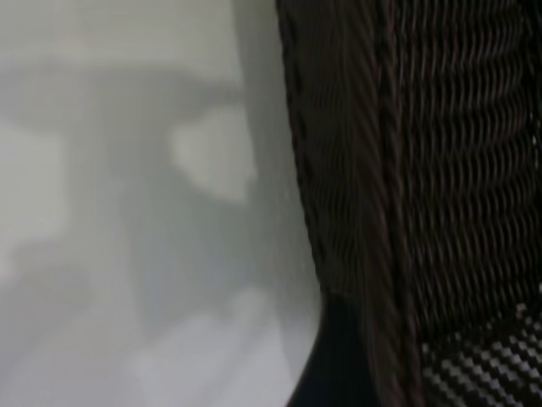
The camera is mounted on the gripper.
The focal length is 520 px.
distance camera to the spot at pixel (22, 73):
233 millimetres
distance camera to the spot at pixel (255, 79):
264 millimetres
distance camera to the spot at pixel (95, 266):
252 millimetres
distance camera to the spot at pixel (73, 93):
240 millimetres
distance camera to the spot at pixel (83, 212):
247 millimetres
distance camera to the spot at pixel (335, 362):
93 millimetres
